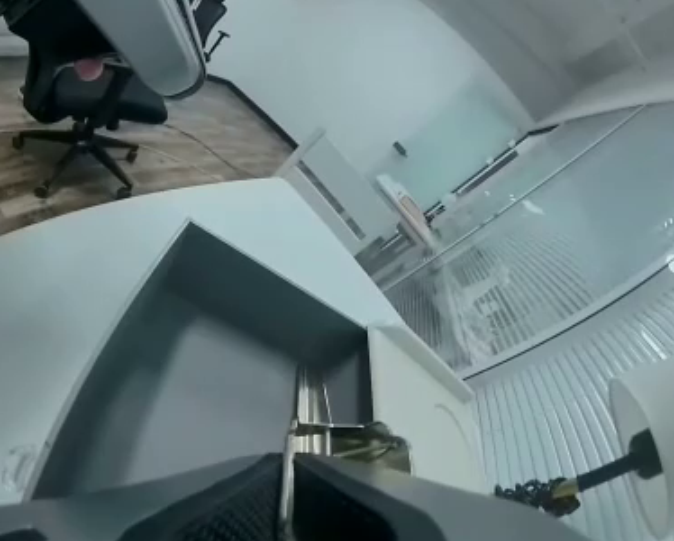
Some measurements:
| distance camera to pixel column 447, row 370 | 7.8 in. |
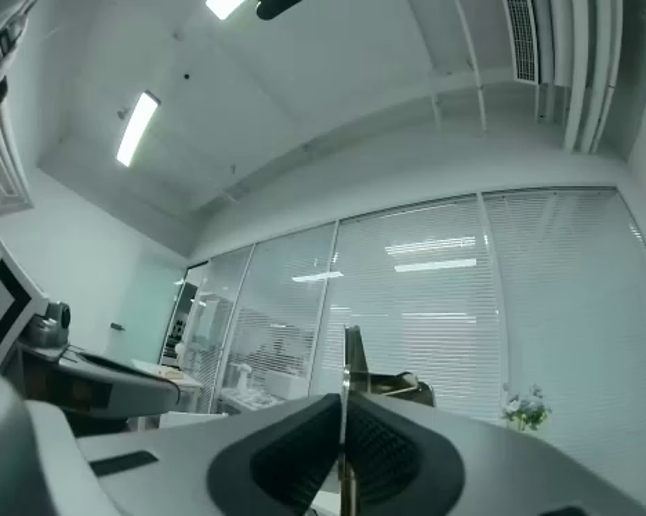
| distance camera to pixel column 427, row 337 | 37.9 in. |
